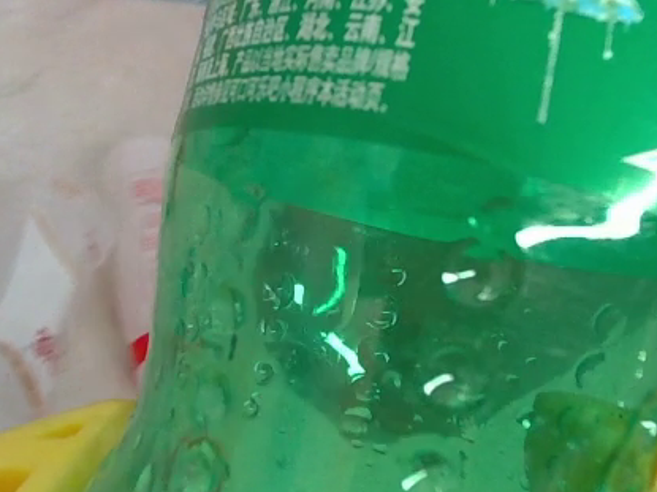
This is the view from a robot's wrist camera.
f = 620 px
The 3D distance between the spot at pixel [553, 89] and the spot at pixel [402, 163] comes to 1.6 centimeters.
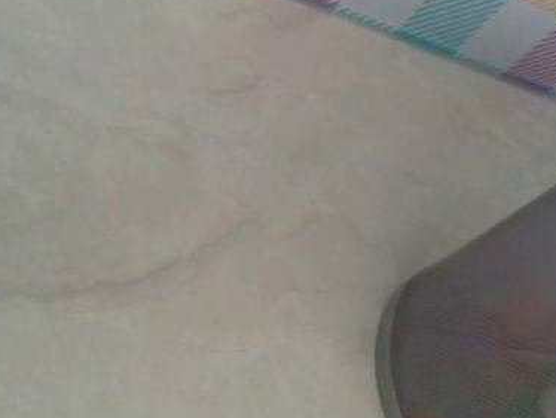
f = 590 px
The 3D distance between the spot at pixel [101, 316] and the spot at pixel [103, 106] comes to 16.2 centimeters.
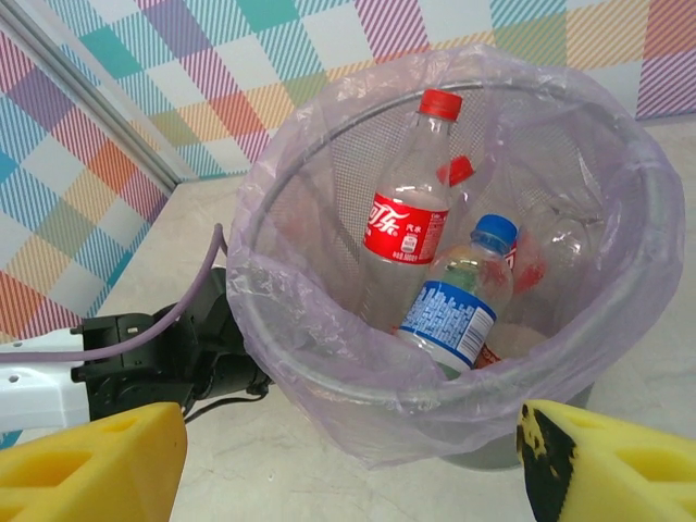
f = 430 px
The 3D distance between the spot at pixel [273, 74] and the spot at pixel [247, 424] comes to 55.9 centimeters.
